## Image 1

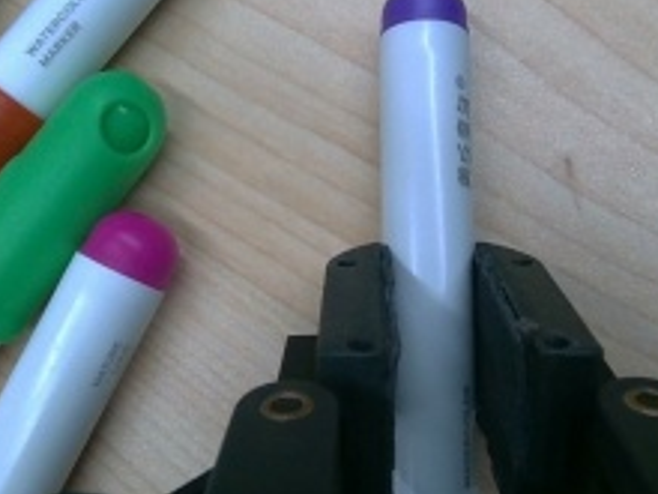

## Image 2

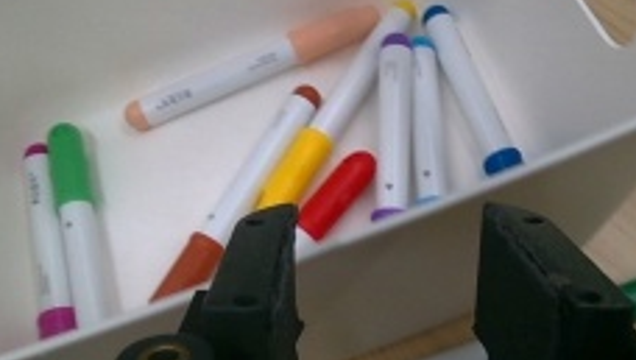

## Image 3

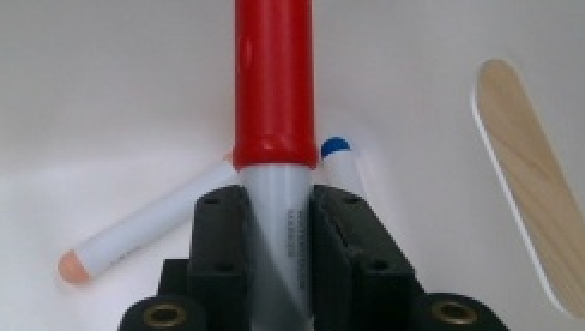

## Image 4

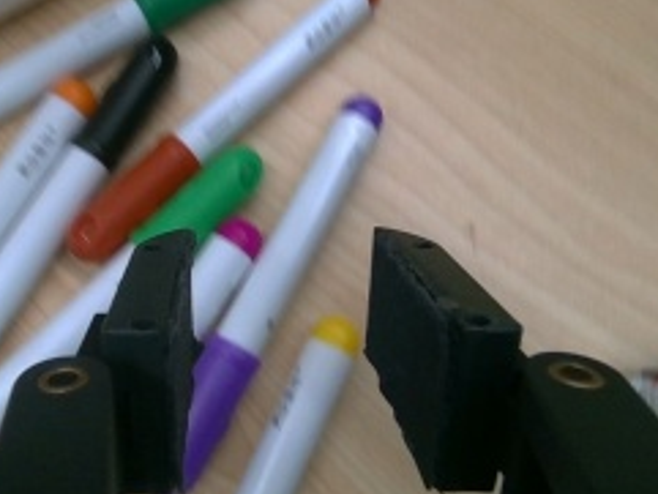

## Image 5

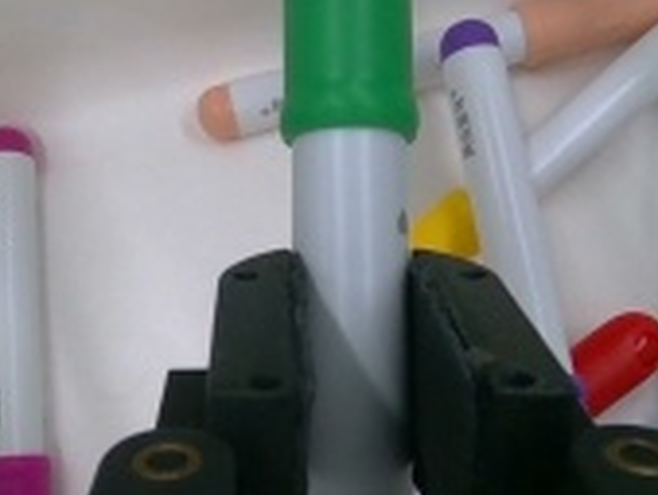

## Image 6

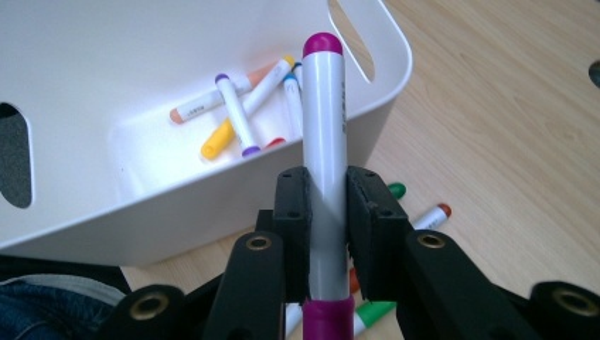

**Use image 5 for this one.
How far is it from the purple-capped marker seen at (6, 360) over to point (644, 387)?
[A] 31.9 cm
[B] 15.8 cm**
B

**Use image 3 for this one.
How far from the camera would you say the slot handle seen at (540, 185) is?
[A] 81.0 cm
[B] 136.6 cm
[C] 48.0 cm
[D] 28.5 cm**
D

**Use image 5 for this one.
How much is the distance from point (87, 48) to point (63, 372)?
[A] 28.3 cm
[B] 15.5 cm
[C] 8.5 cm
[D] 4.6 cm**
C

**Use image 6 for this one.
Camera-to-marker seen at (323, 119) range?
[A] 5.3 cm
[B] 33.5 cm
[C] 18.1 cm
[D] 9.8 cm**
D

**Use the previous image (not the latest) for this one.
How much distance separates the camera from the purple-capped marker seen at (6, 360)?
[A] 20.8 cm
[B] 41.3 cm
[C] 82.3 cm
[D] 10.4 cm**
A

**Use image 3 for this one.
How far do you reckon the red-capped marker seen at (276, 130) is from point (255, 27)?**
2.3 cm

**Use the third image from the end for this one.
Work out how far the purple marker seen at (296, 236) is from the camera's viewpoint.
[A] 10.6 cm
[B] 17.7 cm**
B

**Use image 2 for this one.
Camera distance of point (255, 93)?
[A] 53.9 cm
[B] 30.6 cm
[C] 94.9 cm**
B

